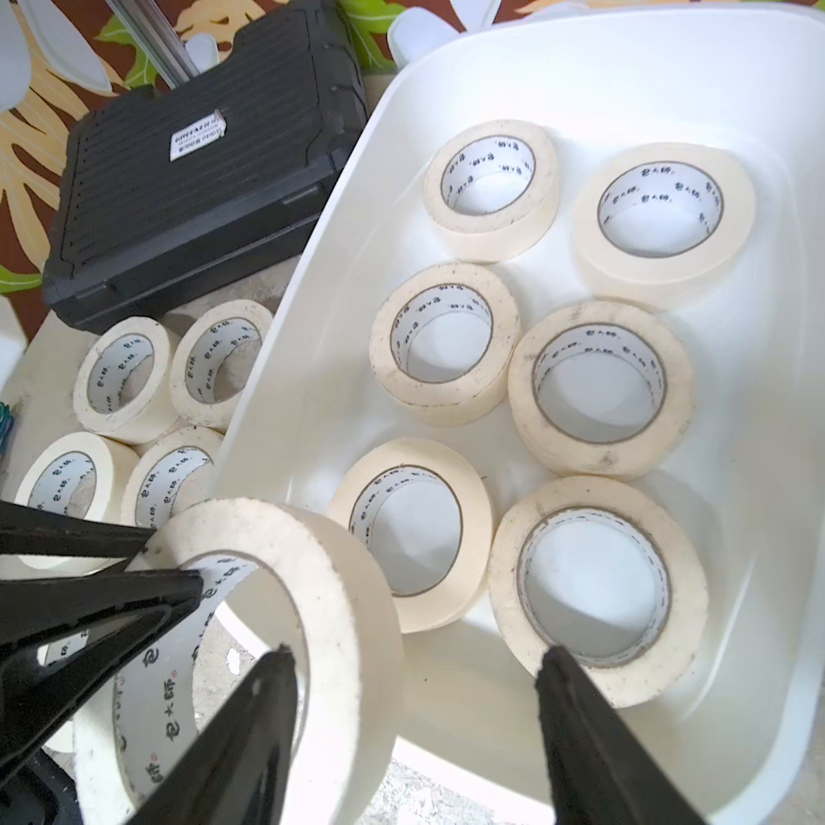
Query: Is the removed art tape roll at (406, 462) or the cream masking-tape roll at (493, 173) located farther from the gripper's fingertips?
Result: cream masking-tape roll
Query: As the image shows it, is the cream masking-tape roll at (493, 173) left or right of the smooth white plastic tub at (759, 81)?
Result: left
